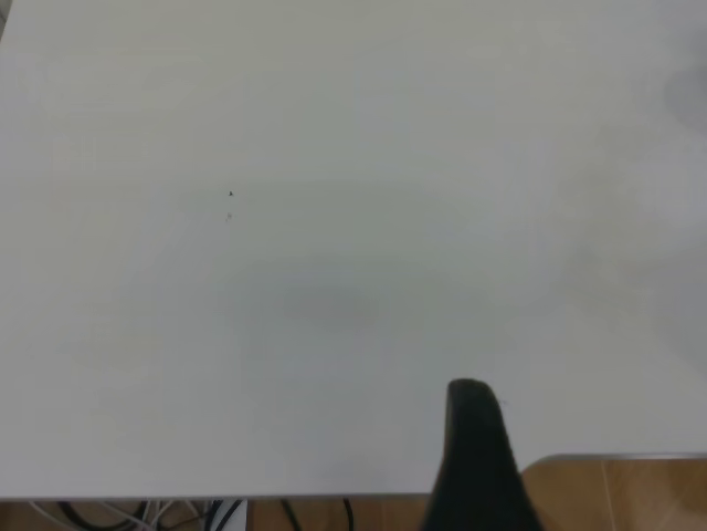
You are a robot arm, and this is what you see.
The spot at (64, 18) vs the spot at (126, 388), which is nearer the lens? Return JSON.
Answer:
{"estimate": "spot at (126, 388)"}
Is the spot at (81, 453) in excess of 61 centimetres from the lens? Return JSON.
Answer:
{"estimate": false}
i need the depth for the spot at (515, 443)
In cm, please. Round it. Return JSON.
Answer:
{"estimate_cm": 47}
